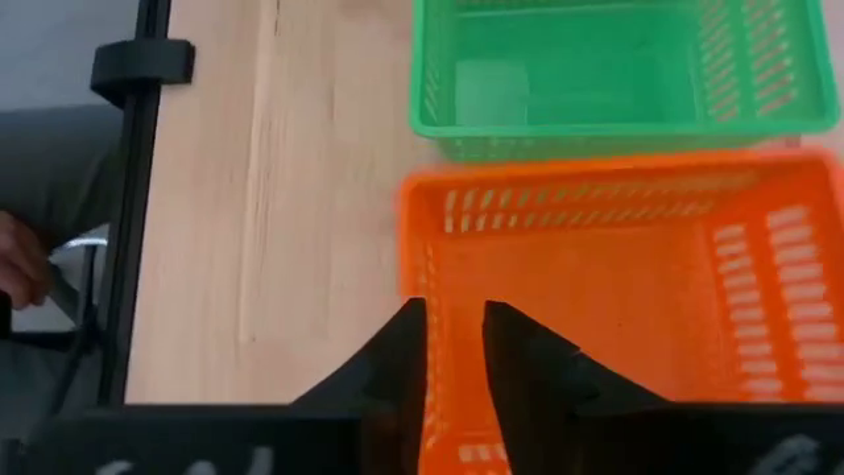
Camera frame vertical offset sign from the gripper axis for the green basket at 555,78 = Up.
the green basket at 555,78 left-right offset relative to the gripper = 5.9 centimeters to the right.
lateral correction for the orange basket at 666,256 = Right.
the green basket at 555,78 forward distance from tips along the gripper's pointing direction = 13.8 centimeters.
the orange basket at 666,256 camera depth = 18.9 centimeters.
